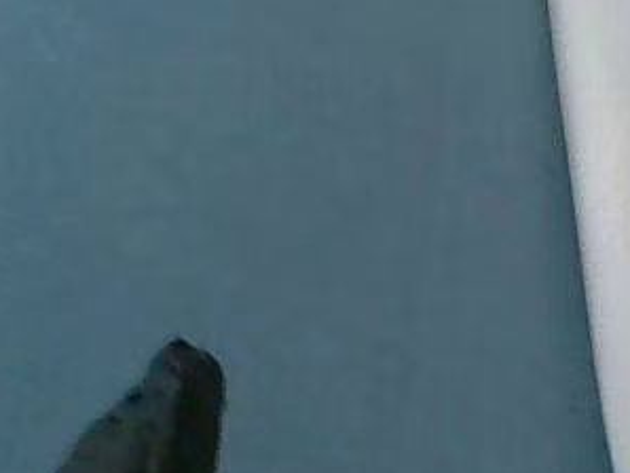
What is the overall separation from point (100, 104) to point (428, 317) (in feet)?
0.426

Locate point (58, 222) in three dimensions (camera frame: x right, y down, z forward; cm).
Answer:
(-7.8, -0.4, 26.8)

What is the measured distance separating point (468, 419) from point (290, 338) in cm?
5.8

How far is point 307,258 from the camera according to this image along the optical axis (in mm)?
272

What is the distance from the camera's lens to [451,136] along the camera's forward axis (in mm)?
307

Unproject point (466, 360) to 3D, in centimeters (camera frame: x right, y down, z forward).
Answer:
(4.6, 3.8, 25.9)

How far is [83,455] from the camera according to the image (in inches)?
3.16

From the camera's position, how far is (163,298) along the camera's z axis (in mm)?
259

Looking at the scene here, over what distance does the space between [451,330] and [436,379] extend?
0.018 m

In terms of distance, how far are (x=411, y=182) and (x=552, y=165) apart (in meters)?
0.053

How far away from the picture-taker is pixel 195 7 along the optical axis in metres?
0.320

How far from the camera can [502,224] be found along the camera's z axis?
288mm

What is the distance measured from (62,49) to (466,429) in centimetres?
18.6

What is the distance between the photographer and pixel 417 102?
31.4 centimetres

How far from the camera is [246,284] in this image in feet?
0.869

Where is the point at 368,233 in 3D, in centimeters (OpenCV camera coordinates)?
(1.8, -0.1, 28.0)

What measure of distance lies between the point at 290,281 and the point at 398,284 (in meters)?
0.034

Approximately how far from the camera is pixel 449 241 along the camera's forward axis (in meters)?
0.282
